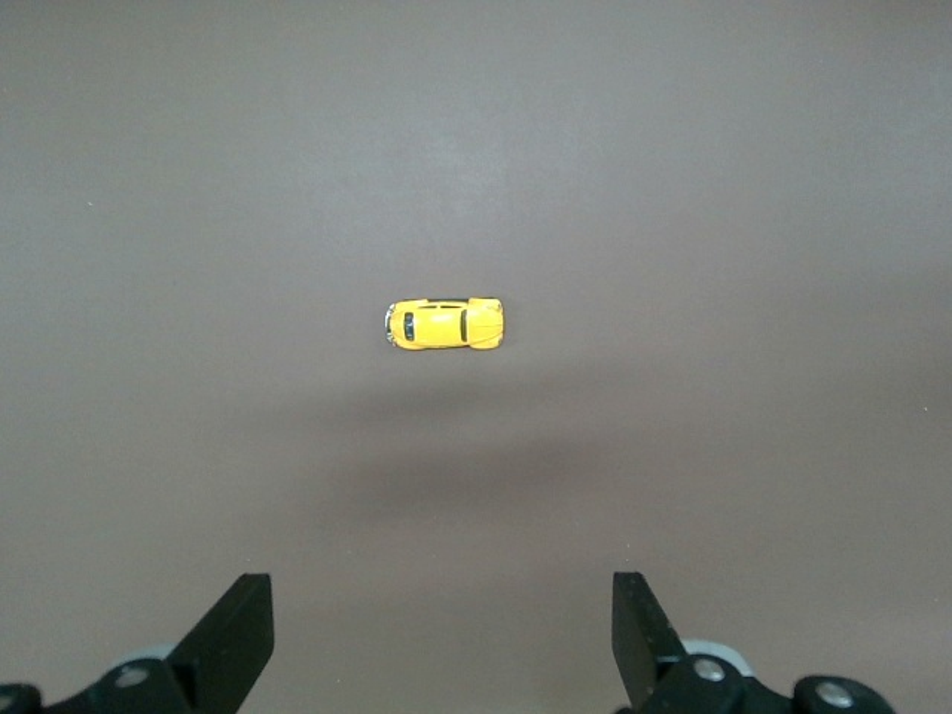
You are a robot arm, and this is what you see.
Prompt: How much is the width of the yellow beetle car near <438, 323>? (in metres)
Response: 0.044 m

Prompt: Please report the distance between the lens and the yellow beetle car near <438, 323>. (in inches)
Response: 20.6 in

